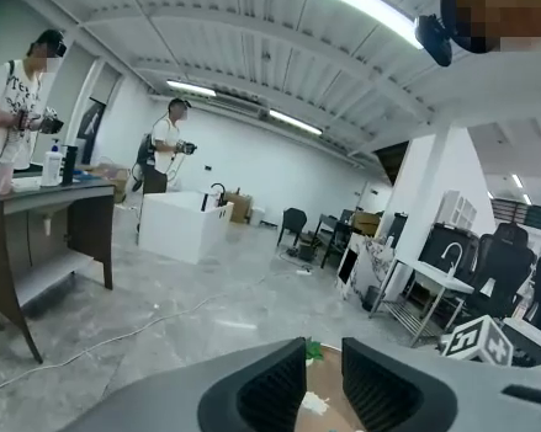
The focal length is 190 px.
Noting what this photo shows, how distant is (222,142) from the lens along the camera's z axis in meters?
4.738

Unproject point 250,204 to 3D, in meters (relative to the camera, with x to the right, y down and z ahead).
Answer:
(-0.477, -0.270, 4.649)

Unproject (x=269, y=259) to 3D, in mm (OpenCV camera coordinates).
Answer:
(-29, 614, 2651)

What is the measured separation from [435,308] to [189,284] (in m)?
1.975

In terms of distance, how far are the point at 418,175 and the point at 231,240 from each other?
3.149 meters

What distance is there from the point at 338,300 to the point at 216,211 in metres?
1.758

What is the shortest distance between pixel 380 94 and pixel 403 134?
0.775m

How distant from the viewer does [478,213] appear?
2.502 metres

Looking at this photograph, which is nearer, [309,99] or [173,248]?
[173,248]

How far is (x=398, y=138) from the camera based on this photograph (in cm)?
265.6

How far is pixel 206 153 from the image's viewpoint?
15.626ft

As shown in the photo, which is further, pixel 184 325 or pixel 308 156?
pixel 308 156

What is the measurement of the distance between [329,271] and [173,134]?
2850 millimetres

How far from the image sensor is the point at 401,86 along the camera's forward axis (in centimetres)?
183.6

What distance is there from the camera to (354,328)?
1.361 meters

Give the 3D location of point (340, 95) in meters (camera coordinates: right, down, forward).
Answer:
(1.033, -2.049, 2.743)

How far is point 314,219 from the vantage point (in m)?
5.042

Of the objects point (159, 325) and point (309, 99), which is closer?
point (159, 325)

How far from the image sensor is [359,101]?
2646mm

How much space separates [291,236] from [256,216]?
98.1cm

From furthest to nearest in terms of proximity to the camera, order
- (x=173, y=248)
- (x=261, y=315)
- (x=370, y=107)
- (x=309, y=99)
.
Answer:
(x=309, y=99) → (x=370, y=107) → (x=173, y=248) → (x=261, y=315)

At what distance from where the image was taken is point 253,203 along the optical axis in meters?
4.948

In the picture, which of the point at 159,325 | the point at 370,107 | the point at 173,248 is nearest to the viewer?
the point at 159,325
